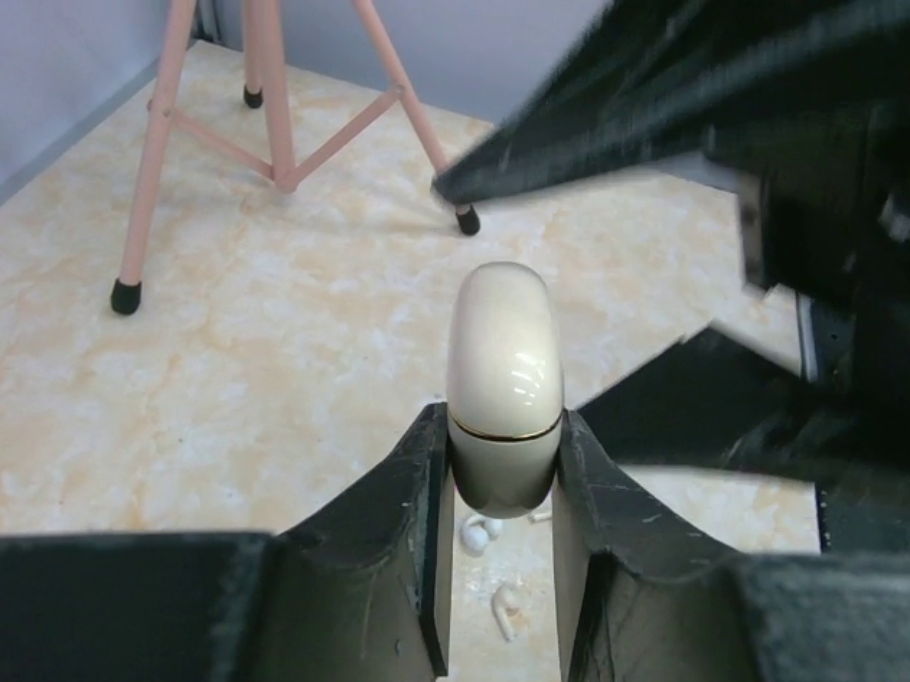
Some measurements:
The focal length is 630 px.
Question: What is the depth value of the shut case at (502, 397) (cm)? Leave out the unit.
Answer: 11.2

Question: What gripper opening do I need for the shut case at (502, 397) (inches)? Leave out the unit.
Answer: 0.9

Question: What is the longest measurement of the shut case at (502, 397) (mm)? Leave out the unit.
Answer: 53

